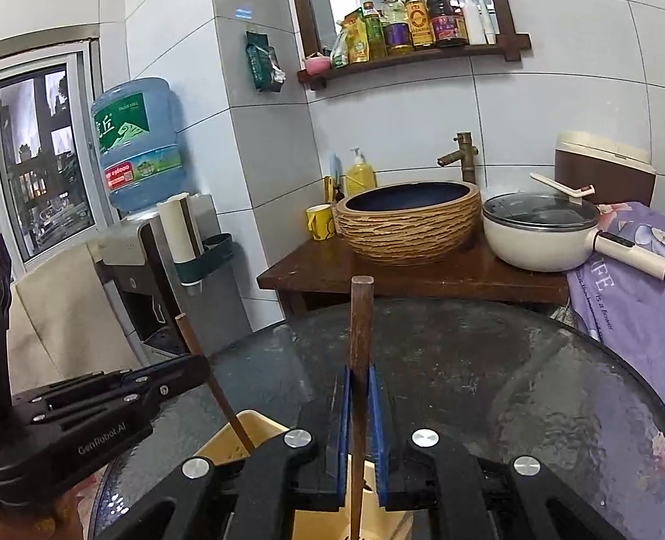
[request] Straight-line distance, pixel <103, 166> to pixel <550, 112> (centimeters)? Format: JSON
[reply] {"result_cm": 134.7}
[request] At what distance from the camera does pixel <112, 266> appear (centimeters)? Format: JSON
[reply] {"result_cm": 90.8}
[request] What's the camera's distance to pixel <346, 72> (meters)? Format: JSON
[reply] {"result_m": 0.946}
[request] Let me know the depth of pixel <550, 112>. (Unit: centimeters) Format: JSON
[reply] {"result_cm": 76.4}
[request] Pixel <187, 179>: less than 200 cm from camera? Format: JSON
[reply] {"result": true}
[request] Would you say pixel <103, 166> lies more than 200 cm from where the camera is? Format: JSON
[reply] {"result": false}
